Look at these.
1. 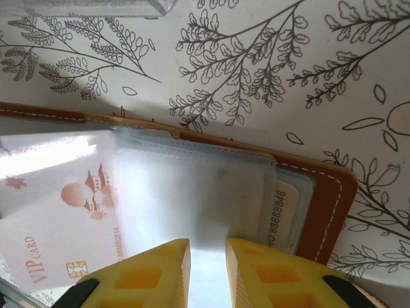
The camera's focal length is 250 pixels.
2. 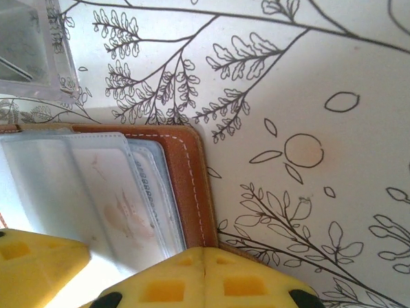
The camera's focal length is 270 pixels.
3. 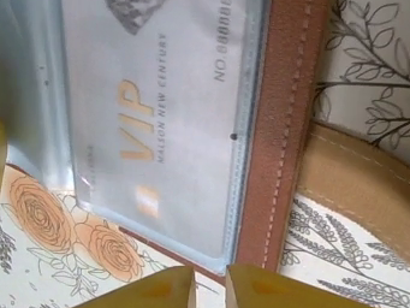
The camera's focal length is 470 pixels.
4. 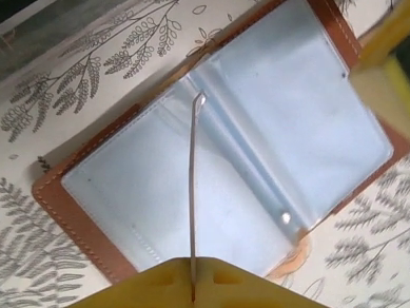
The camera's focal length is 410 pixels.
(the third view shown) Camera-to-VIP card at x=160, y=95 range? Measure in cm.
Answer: 12.1 centimetres
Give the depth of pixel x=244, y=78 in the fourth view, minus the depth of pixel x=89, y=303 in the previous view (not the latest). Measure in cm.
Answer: 10.2 centimetres
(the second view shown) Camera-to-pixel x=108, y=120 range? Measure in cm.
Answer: 9.7 centimetres
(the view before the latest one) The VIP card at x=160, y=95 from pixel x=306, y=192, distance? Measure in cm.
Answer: 4.4 centimetres
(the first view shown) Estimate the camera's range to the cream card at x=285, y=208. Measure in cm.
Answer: 7.8 centimetres
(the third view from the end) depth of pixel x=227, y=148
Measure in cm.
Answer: 7.5 centimetres
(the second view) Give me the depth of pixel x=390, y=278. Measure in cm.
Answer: 6.5 centimetres
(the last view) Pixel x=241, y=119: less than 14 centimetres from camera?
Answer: No
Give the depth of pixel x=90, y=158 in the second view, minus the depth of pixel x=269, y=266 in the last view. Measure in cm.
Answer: -9.5 centimetres
